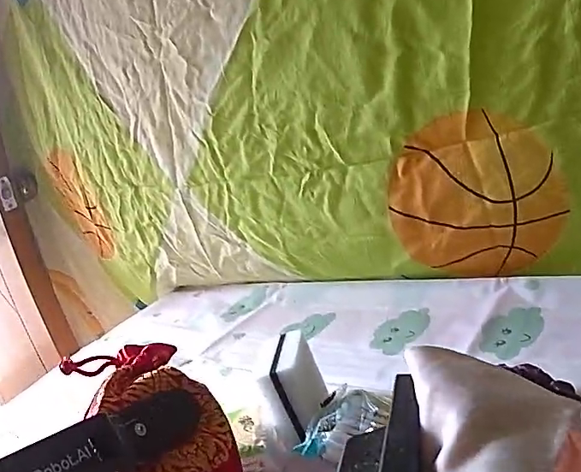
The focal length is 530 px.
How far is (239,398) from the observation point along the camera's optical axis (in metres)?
0.377

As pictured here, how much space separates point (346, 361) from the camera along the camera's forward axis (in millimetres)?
388

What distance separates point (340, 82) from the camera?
400 millimetres

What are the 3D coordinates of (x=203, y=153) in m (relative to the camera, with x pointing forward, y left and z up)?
(0.525, 0.091, 0.082)

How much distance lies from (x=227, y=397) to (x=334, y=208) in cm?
18.5

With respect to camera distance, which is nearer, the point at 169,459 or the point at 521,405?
the point at 521,405

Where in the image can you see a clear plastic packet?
(345,410)

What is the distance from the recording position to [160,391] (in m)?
0.214

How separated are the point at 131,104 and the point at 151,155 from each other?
0.205ft

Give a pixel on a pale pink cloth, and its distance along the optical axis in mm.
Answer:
(490, 436), 91 mm

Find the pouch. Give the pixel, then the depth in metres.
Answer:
(146, 384), 0.214 metres

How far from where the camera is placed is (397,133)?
38.9cm

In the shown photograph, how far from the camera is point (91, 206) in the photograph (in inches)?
27.70

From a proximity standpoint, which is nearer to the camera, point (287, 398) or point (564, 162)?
point (287, 398)

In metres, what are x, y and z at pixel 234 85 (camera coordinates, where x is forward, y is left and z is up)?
(0.468, 0.055, 0.136)

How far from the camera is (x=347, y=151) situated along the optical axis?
1.391 ft

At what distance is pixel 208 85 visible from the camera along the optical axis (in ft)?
1.595

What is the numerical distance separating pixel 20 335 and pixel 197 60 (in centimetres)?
72.7

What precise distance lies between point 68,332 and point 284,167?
0.597 m

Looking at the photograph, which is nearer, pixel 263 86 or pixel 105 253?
pixel 263 86
